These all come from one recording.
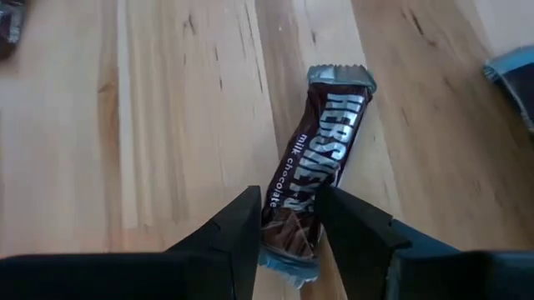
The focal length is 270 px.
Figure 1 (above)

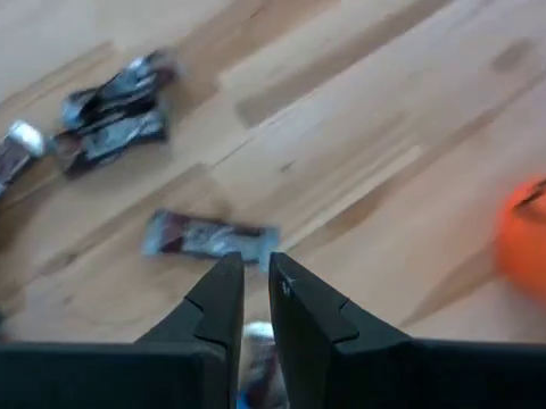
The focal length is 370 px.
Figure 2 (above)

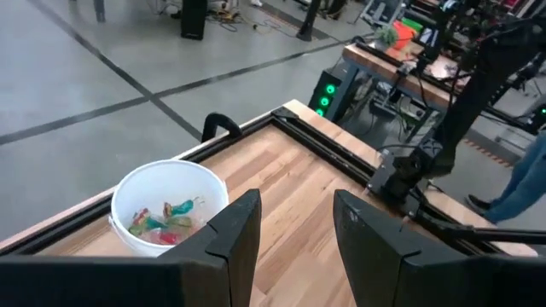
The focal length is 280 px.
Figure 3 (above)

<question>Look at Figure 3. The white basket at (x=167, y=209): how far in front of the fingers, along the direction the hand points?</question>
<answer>270 mm</answer>
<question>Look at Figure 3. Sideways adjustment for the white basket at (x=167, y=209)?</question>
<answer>left by 176 mm</answer>
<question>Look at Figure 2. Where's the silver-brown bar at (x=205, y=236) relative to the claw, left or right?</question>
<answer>left</answer>
